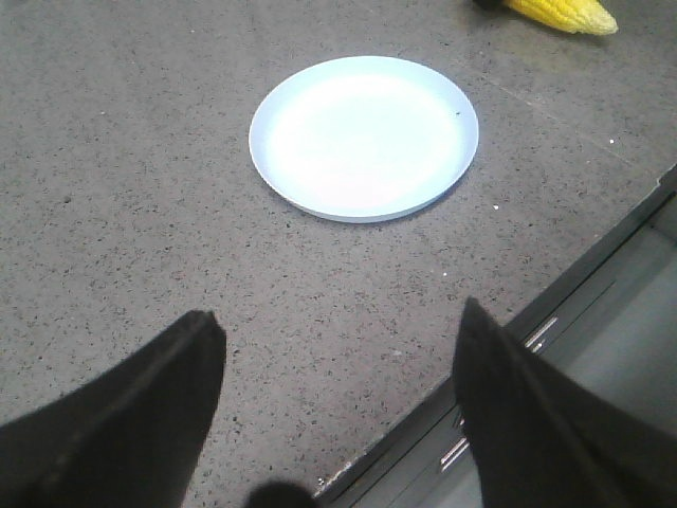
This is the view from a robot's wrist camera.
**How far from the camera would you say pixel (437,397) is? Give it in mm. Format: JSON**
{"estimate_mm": 316}

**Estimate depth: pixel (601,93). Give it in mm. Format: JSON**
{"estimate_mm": 451}

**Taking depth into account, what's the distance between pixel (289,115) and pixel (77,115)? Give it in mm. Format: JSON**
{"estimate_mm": 200}

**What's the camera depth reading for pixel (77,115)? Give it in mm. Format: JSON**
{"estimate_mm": 481}

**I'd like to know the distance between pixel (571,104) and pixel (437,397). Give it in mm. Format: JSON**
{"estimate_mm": 282}

